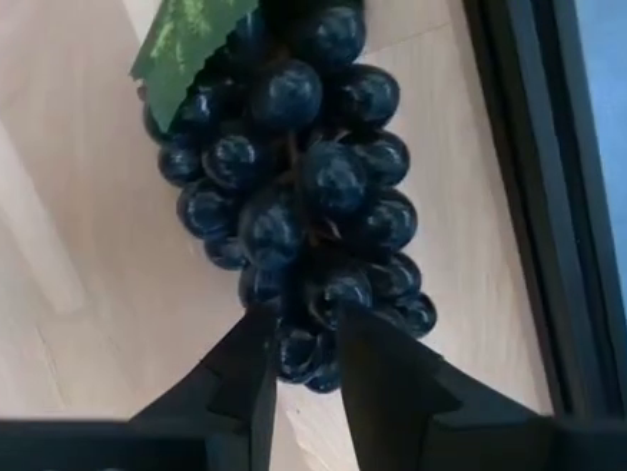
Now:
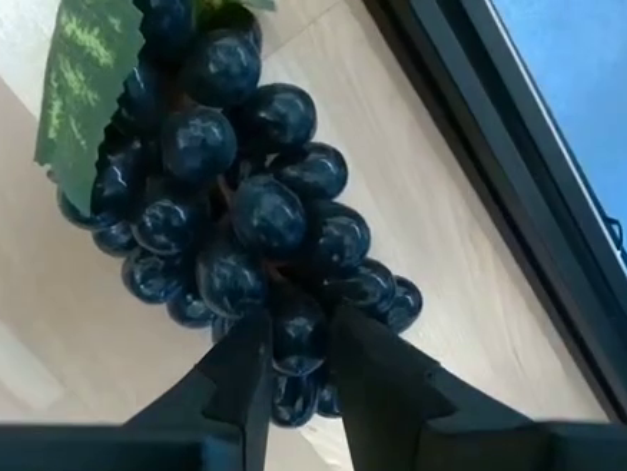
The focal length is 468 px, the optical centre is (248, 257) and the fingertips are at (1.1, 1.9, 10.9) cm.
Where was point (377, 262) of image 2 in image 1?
[410, 260]
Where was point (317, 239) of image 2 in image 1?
[367, 216]
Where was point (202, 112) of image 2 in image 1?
[300, 66]
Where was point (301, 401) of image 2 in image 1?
[307, 364]
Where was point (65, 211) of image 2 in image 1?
[146, 123]
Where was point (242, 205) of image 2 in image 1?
[310, 163]
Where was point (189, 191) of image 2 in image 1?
[264, 136]
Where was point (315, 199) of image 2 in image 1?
[373, 181]
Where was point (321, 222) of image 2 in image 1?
[375, 202]
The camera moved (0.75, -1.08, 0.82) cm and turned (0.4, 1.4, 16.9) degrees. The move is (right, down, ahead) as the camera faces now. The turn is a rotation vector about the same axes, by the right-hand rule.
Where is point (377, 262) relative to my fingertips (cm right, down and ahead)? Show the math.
Same point in image 1: (410, 260)
Lens distortion: small
Without the rotation = (410, 260) rotated by (-0.4, -1.4, -16.9) degrees = (392, 218)
Shift in y = 218 - 262 = -44 px
Pixels from centre = 218 - 257 = -39 px
Depth = (focal length × move down - pixels from centre × move ahead) / shift = (468 × (-1.08) - (-39) × 0.82) / (-44) = (-505.44 - (-31.98)) / (-44) = -473.46 / (-44) = 10.8 cm
Right of the camera = (x - centre x) × depth / focal length = (377 - 248) × 10.8 / 468 = 3.0 cm
Down from the camera = (y - centre y) × depth / focal length = (262 - 257) × 10.8 / 468 = 0.1 cm
From the fingertips = (right, down, depth) - fingertips = (3.0, 0.1, 10.8) - (1.1, 1.9, 10.9) = (1.9, -1.8, -0.1) cm
Is that point where the fingertips would close? maybe
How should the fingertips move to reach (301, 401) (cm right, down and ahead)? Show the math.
Same point in image 1: (307, 364)
Lens distortion: small
Without the rotation = (307, 364) rotated by (-0.4, -1.4, -16.9) degrees = (325, 347)
Shift in y = 347 - 401 = -54 px
Pixels from centre = 347 - 257 = 90 px
Depth = (focal length × move down - pixels from centre × move ahead) / shift = (468 × (-1.08) - 90 × 0.82) / (-54) = (-505.44 - 73.8) / (-54) = -579.24 / (-54) = 10.7 cm
Right of the camera = (x - centre x) × depth / focal length = (301 - 248) × 10.7 / 468 = 1.2 cm
Down from the camera = (y - centre y) × depth / focal length = (401 - 257) × 10.7 / 468 = 3.3 cm
From the fingertips = (right, down, depth) - fingertips = (1.2, 3.3, 10.7) - (1.1, 1.9, 10.9) = (0.1, 1.4, -0.2) cm
Is that point where the fingertips would close? maybe
